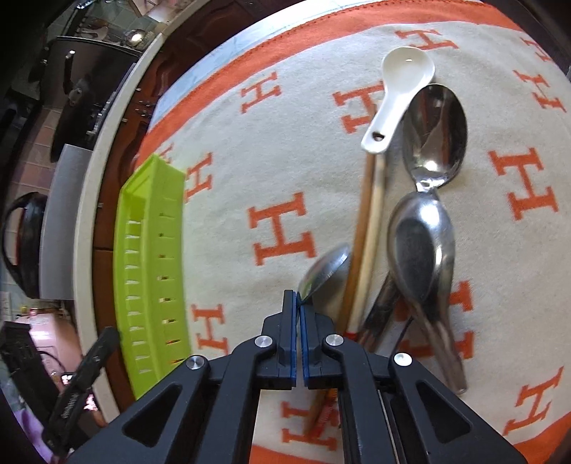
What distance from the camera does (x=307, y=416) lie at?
0.126 meters

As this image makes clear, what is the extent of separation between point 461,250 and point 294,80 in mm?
193

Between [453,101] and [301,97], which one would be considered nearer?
[453,101]

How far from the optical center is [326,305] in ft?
0.426

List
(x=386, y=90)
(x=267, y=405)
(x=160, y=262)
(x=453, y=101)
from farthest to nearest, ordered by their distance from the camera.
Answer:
(x=160, y=262) → (x=267, y=405) → (x=386, y=90) → (x=453, y=101)

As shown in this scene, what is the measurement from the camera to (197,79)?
0.272 m

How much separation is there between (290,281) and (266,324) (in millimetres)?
51

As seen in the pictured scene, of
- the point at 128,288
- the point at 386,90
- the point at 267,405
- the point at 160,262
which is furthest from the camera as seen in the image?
the point at 128,288

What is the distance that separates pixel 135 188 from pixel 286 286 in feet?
0.831

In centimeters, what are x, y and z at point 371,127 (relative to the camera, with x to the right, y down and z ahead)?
(4.0, -6.3, 10.0)

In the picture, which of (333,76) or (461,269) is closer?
(461,269)

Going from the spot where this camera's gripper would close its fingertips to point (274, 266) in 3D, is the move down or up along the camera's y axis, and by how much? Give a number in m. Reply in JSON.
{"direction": "up", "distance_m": 0.022}

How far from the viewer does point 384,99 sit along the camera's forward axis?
0.108 metres

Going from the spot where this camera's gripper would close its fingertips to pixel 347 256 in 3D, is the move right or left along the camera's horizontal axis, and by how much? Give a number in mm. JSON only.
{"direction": "right", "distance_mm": 27}

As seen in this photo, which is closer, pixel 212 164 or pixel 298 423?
pixel 298 423

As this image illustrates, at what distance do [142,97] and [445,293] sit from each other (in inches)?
29.92

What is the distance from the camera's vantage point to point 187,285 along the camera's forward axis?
0.648 feet

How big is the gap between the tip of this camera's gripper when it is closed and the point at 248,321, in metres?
0.051

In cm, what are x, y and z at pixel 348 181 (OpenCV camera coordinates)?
(3.3, -4.0, 13.1)

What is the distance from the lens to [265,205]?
0.159 metres

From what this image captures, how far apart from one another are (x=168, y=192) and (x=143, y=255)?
0.072 m

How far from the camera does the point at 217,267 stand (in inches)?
6.98

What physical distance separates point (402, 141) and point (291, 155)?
80 mm

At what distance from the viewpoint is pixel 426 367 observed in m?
0.096

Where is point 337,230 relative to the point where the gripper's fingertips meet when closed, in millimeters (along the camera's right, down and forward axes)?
(24, -45, 3)

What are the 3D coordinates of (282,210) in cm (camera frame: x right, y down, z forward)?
(-0.9, -2.4, 15.2)

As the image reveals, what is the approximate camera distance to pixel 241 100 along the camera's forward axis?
191 mm
